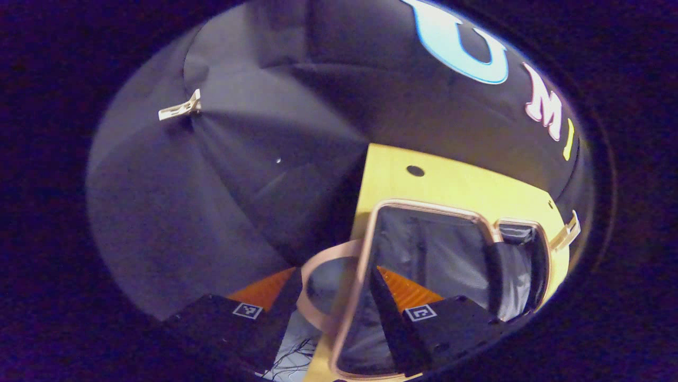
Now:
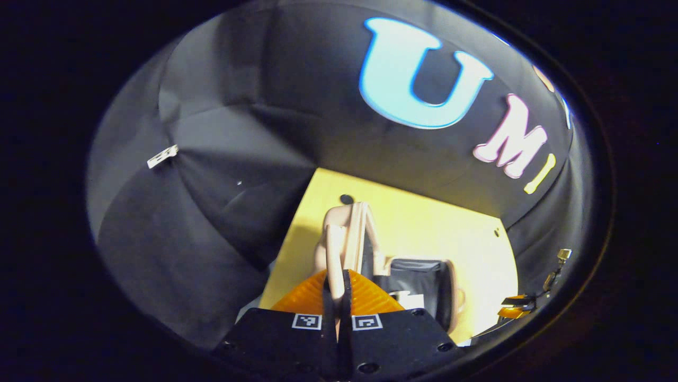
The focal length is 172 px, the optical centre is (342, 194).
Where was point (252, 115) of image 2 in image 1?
[295, 77]
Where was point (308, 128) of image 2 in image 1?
[363, 86]
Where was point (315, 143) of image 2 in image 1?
[369, 107]
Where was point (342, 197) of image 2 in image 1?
[409, 168]
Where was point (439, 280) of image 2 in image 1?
[529, 255]
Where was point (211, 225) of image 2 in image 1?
[237, 212]
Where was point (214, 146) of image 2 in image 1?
[246, 109]
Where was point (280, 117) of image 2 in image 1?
[328, 77]
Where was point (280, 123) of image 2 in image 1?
[328, 84]
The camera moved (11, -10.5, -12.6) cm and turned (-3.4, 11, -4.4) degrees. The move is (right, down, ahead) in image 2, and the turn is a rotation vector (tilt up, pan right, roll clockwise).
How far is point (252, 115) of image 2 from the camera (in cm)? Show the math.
Same point in image 1: (295, 77)
Lens distortion: too large to triangulate
Estimated depth ~ 40.6 cm
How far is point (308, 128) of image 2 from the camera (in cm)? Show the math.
Same point in image 1: (363, 86)
Lens distortion: too large to triangulate
Estimated depth ~ 46.3 cm
